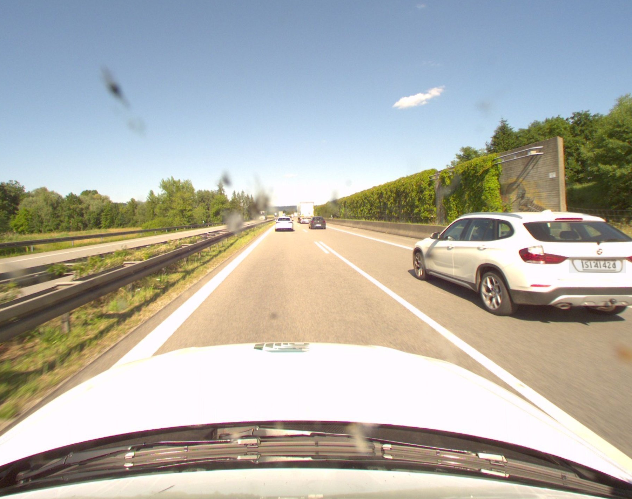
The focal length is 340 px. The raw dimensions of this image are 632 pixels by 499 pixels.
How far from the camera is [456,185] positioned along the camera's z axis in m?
21.3

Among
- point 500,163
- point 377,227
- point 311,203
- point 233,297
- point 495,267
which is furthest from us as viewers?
point 311,203

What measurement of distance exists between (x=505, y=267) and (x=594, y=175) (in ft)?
144

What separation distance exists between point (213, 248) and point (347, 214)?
4338 centimetres

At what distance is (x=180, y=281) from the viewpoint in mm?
7508

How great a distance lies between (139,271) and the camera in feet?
19.3

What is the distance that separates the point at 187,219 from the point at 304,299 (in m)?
55.9

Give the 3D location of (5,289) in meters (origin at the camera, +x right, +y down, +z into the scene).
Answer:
(-3.40, 0.44, 3.42)

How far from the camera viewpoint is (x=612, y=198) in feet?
126

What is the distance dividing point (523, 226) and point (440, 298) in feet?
6.01

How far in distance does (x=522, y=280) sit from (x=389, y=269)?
4632 mm

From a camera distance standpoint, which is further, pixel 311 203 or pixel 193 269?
pixel 311 203

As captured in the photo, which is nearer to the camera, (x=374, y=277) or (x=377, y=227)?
(x=374, y=277)

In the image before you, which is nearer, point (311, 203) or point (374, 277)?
point (374, 277)

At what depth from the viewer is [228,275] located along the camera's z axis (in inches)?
340

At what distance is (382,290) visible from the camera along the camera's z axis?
694 centimetres

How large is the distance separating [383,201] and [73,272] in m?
32.3

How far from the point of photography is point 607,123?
35549 millimetres

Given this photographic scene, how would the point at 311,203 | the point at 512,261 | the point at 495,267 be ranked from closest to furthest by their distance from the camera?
the point at 512,261, the point at 495,267, the point at 311,203

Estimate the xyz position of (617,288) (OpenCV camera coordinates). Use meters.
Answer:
(3.14, 0.37, 4.05)

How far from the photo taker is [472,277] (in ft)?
19.9

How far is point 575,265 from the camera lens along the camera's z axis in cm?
418

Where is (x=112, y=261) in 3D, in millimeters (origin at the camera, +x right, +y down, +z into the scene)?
(-3770, 239, 5960)
